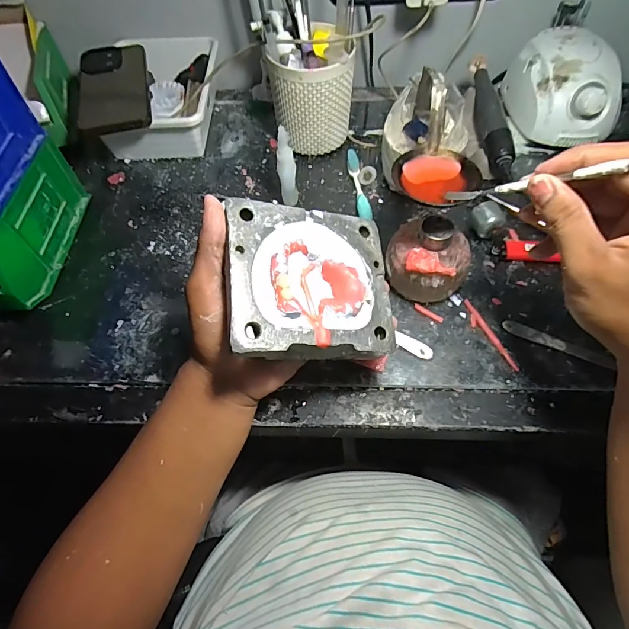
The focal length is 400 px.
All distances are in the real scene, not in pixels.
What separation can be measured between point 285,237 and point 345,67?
23.7 cm

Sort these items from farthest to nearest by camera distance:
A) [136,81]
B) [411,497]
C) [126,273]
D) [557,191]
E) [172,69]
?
[172,69] > [136,81] > [126,273] > [411,497] > [557,191]

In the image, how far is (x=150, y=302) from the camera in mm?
400

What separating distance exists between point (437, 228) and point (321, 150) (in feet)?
0.697

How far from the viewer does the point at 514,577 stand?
311 millimetres

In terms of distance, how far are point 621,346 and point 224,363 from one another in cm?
25.2

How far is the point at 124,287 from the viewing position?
411 millimetres

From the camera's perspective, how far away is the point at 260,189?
478 mm

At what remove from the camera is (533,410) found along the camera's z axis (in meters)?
0.338

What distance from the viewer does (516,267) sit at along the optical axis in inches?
16.13

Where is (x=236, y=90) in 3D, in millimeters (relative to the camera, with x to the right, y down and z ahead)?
(-114, -329, 592)

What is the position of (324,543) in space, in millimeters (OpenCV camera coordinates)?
(8, 177, 312)

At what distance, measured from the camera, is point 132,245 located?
0.435 metres

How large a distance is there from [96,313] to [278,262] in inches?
8.43

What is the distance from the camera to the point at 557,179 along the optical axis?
248mm

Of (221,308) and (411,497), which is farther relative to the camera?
(411,497)

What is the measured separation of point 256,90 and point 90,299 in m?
0.366

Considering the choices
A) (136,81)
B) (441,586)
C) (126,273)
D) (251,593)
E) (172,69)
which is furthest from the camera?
(172,69)

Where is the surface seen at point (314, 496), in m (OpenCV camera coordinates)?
(0.000, 0.162, 0.360)

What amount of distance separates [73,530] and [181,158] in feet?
1.345

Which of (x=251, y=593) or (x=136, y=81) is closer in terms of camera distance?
(x=251, y=593)

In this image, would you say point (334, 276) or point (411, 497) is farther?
point (411, 497)

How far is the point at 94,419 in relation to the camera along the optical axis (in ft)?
1.126
